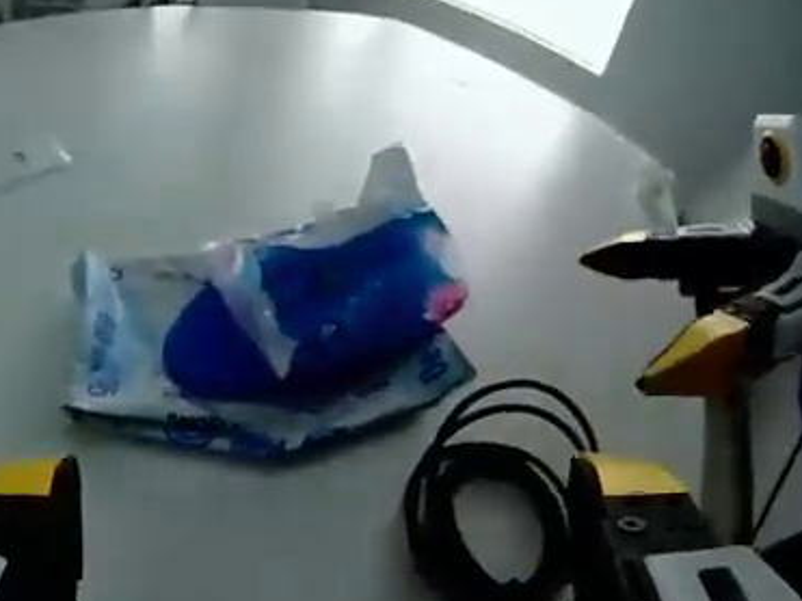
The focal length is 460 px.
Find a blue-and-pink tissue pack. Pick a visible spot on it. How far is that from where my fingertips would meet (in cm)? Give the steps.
Where the fingertips would meet: at (341, 421), depth: about 12.4 cm
Blue-and-pink tissue pack: at (269, 346), depth: about 22.3 cm
Forward = object depth - fingertip depth = 22.3 - 12.4 = 9.9 cm
Right of the fingertips: about -3.8 cm
Down from the fingertips: about 0.0 cm
Total distance = sqrt(forward^2 + right^2 + down^2) = sqrt(9.9^2 + (-3.8)^2 + 0.0^2) = 10.6 cm
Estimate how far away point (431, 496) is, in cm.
19.9
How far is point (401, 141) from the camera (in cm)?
51.0
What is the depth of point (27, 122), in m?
0.379
